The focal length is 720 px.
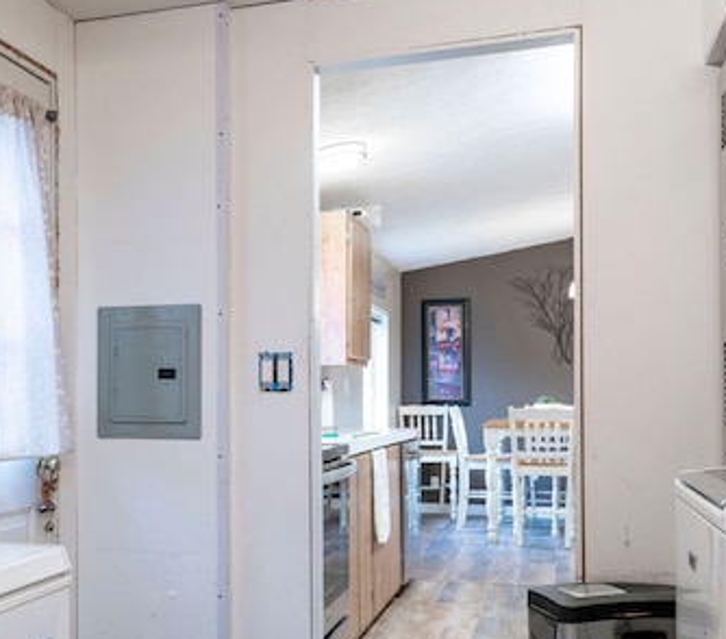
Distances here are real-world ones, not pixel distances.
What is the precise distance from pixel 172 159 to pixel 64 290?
1.77 ft

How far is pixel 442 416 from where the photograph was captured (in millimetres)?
7106

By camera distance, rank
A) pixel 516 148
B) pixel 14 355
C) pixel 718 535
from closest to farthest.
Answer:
pixel 718 535 < pixel 14 355 < pixel 516 148

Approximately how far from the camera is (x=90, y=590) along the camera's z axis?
2.29m

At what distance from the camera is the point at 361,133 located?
3632mm

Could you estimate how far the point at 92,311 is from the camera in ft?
7.94

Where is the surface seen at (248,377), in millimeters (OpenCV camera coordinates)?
(-352, 191, 2286)

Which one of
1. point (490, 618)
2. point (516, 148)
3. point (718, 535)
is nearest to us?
point (718, 535)

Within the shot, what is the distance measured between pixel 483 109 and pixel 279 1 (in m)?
1.44

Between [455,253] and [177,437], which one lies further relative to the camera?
[455,253]

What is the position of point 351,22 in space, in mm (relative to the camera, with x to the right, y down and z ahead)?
(-25, -880, 2312)

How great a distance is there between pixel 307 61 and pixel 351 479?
5.14 feet

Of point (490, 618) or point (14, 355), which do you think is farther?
point (490, 618)

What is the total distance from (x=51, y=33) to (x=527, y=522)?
16.7ft

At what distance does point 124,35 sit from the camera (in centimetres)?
249

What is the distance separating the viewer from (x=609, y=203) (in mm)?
1989

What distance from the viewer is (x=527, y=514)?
594 cm

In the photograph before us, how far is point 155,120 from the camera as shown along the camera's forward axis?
95.0 inches

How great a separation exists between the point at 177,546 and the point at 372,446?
4.26 feet

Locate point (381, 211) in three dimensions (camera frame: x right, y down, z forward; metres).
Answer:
(0.14, -0.71, 5.06)

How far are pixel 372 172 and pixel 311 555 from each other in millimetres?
2587

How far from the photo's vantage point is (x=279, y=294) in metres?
2.28

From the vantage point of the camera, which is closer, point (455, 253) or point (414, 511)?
point (414, 511)
